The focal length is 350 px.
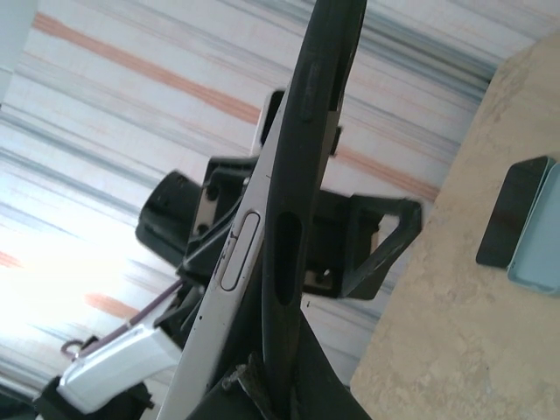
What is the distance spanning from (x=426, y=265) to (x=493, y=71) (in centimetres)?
41.5

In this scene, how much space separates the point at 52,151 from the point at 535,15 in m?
0.94

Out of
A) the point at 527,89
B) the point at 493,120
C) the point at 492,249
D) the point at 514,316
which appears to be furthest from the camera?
the point at 493,120

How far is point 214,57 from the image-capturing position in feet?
2.42

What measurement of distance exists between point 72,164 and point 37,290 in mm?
302

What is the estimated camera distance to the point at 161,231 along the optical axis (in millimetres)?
264

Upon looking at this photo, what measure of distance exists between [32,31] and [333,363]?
39.07 inches

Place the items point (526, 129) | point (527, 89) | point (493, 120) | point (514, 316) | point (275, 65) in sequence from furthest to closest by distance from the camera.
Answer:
point (275, 65)
point (493, 120)
point (527, 89)
point (526, 129)
point (514, 316)

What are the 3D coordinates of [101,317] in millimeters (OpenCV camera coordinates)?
(-407, 251, 787)

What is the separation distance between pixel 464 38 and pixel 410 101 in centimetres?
14.5

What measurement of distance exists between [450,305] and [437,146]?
38.0cm

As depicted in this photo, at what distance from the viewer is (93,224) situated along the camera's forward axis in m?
0.77

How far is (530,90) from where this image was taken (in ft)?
1.70

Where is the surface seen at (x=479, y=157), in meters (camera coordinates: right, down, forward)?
(0.345, -0.087, 0.586)

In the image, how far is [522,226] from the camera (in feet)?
1.32

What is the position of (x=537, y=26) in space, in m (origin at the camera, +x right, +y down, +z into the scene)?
(0.403, -0.281, 0.532)

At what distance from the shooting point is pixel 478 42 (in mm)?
629

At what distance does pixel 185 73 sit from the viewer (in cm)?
74.4

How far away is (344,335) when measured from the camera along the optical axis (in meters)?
0.78

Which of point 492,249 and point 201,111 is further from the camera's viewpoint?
point 201,111

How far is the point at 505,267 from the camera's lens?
404 mm

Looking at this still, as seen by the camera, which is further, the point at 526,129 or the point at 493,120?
the point at 493,120

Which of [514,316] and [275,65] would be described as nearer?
[514,316]
